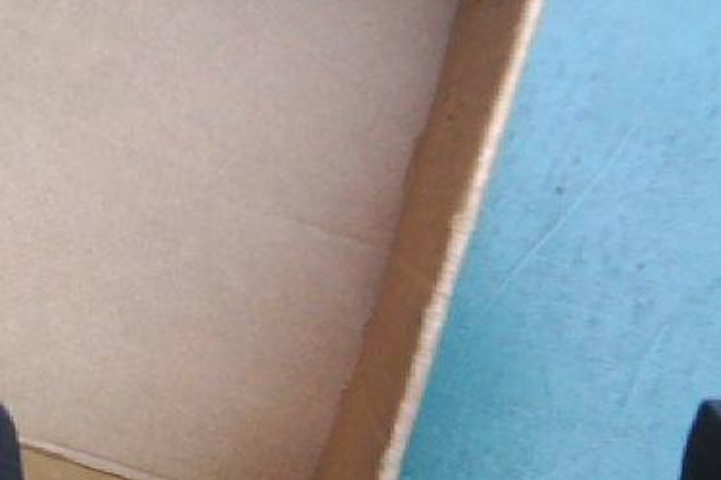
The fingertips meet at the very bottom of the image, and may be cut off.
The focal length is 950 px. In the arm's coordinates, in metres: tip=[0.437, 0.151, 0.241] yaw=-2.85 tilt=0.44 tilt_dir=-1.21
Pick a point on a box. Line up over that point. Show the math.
Box: pixel (118, 104)
Spot straight below the gripper: (354, 379)
Error right in the image ≈ -0.070 m
Error up in the image ≈ 0.074 m
Image right, in the arm's axes = (cos(yaw), sin(yaw)) = (cos(-2.85), sin(-2.85)) = (-0.958, -0.287)
Image up, in the arm's axes = (-sin(yaw), cos(yaw)) = (0.287, -0.958)
Move = error right × image right + error up × image up = -0.070 × (-0.958, -0.287) + 0.074 × (0.287, -0.958) = (0.088, -0.051) m
New position = tip + move = (0.437, 0.151) + (0.088, -0.051) = (0.525, 0.100) m
Distance to move = √(0.088² + (-0.051)²) = 0.102 m
Lined up to begin with (within 0.02 m)? 0.102 ≥ 0.02, so no
